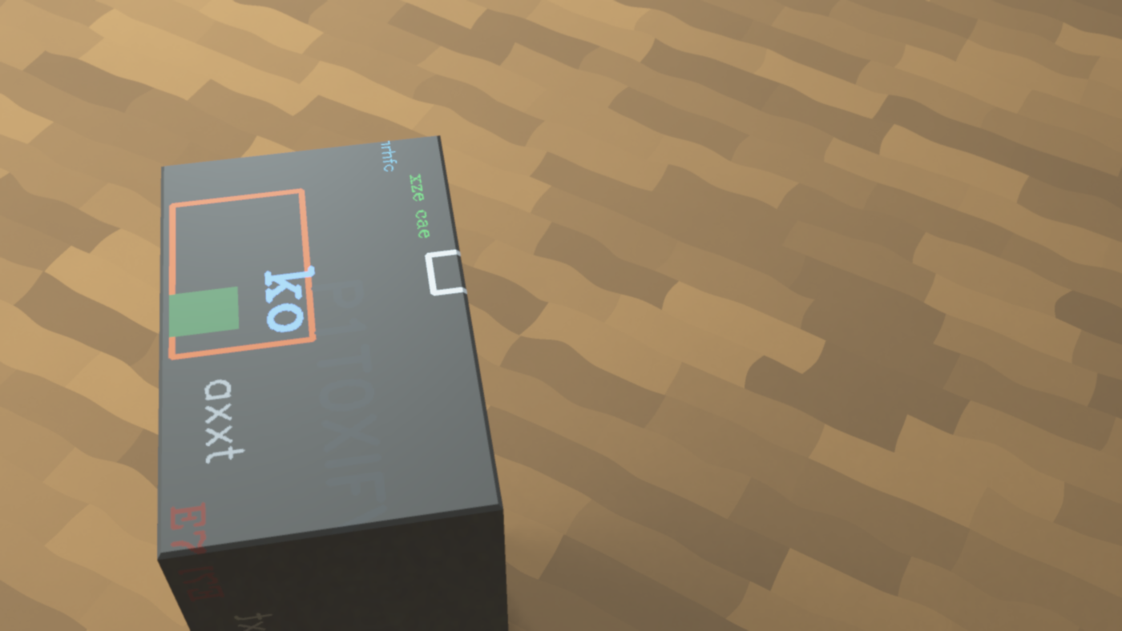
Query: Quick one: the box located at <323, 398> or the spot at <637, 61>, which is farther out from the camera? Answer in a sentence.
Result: It's the spot at <637, 61>.
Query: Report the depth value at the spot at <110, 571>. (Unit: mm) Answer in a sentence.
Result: The spot at <110, 571> sits about 404 millimetres away.
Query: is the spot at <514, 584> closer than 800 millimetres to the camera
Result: yes
